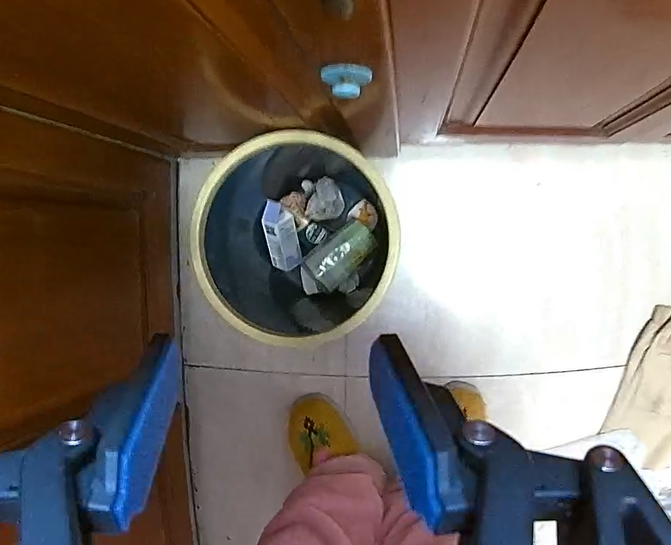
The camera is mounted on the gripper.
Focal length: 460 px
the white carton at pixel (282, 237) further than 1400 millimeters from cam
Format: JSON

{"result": false}

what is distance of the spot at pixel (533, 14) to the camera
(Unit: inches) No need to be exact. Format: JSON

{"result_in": 9}

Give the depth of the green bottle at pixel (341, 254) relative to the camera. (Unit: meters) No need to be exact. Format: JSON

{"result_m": 0.64}

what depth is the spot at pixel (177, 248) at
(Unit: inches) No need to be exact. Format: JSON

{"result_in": 29}

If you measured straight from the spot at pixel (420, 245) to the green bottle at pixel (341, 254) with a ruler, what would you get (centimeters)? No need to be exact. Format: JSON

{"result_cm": 14}

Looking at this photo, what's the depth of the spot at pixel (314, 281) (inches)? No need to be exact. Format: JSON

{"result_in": 27}

